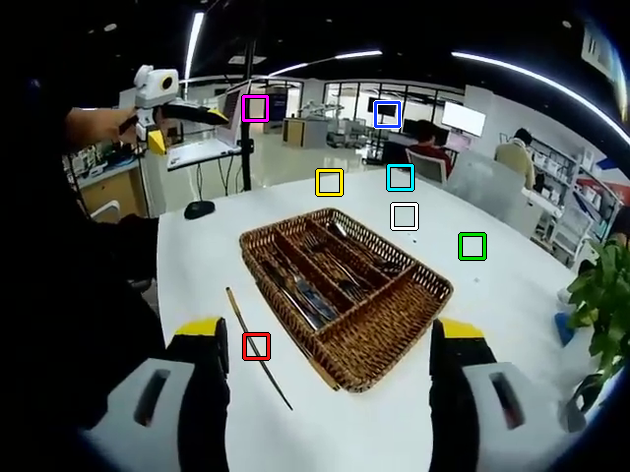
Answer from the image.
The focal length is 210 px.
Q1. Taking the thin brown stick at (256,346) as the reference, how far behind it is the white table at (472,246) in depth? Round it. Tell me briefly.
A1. Approximately 0.28 m.

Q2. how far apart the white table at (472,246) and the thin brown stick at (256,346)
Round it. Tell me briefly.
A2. 0.63 m

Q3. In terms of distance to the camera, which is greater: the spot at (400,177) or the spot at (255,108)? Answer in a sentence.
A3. That would be the spot at (255,108).

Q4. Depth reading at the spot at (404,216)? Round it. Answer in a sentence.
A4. I'd say 0.64 m.

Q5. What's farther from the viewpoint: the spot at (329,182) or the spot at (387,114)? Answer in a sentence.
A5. The more distant is the spot at (387,114).

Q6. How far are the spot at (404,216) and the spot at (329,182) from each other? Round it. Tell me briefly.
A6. Just about 0.35 m.

